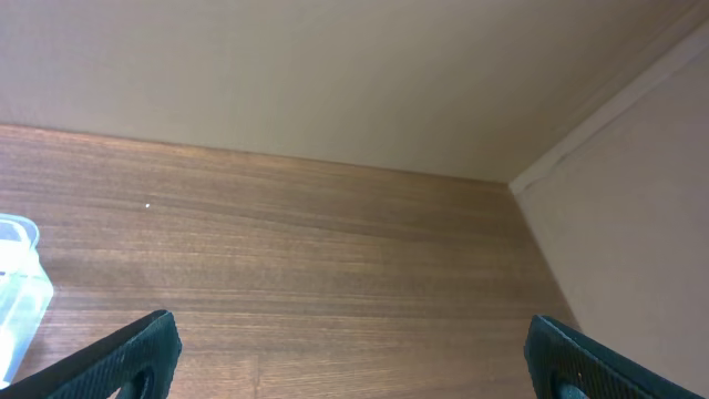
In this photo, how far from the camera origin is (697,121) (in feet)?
1.485

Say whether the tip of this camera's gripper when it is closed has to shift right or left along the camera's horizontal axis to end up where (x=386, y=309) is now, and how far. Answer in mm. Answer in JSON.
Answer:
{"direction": "right", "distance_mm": 44}

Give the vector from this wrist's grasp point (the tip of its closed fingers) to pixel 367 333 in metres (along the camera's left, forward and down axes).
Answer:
(-0.019, 0.333, 0.126)

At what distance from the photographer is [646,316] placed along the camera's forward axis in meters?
0.488

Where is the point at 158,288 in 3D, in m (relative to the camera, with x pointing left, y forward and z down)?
(0.203, 0.377, 0.095)

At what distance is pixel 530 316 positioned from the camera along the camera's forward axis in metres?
0.531

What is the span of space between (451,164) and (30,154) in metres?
0.587

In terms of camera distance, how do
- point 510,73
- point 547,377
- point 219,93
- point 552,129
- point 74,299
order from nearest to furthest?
point 547,377
point 74,299
point 219,93
point 510,73
point 552,129

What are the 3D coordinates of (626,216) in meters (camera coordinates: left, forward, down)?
(-0.401, 0.518, 0.027)

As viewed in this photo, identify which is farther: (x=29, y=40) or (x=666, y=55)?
(x=666, y=55)

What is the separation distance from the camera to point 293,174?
20.99 inches

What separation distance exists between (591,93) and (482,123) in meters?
0.162

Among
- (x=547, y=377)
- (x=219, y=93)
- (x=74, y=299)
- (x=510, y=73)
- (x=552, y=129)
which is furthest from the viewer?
(x=552, y=129)

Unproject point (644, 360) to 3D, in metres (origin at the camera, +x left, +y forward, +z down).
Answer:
(-0.401, 0.487, 0.222)

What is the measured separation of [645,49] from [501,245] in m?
0.336

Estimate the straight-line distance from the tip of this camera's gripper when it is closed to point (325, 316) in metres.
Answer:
0.344

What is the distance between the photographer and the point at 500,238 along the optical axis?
609 millimetres

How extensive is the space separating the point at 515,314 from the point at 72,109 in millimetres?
645

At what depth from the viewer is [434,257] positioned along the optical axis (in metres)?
0.532

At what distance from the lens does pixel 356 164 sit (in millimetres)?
588

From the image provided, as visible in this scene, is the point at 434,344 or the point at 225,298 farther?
the point at 434,344

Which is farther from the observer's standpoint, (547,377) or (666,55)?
(666,55)

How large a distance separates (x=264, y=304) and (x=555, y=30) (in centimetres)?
47.5

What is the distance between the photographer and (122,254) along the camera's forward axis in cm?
38.4

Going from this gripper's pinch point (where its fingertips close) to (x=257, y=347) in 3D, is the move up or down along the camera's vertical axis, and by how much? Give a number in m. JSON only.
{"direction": "down", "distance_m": 0.122}

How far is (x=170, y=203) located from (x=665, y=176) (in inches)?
25.51

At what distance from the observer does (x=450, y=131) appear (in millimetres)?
554
